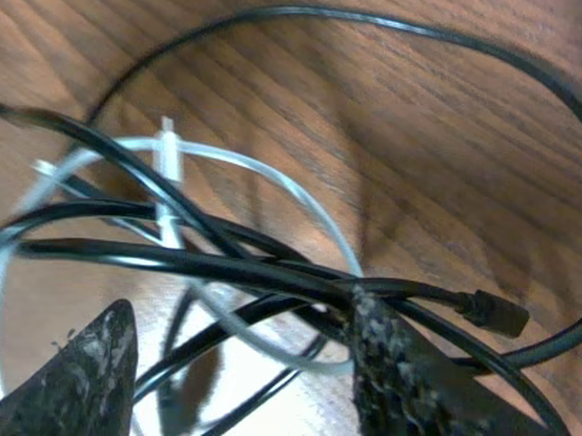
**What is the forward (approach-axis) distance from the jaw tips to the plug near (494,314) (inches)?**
2.0 inches.

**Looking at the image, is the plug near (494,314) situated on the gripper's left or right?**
Right.

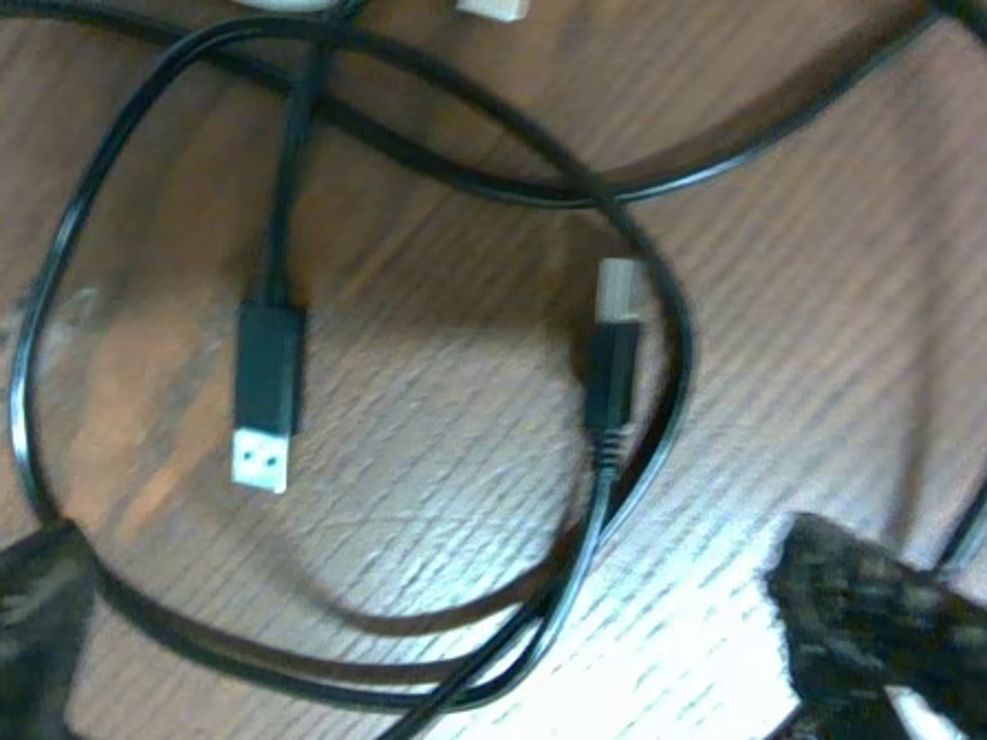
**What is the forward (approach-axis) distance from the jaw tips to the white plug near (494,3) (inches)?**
3.3 inches.

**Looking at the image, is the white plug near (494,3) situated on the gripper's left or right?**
Right.

